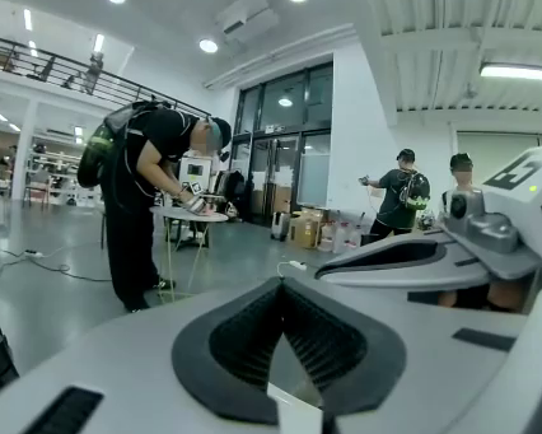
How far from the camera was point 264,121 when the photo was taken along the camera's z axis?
14.113 feet

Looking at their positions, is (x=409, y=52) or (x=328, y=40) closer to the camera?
(x=409, y=52)

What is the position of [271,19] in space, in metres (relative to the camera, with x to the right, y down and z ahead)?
(-0.015, -3.949, 2.638)

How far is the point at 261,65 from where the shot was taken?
3734 mm

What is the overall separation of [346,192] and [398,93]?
5.695 ft

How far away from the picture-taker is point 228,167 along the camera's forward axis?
4.838 metres

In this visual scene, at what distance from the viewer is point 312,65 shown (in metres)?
3.415

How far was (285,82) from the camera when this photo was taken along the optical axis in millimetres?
3915

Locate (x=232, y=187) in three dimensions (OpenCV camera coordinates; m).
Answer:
(-0.897, -0.662, 4.325)

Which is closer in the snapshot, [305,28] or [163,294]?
[163,294]

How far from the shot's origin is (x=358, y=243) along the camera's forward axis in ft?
8.804

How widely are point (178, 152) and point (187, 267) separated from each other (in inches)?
45.68

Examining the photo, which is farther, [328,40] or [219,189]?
[219,189]

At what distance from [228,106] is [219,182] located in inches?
84.02

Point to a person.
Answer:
[132, 206]

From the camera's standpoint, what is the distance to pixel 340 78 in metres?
2.935

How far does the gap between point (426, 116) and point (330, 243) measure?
8.429 feet

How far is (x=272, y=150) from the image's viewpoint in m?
4.155
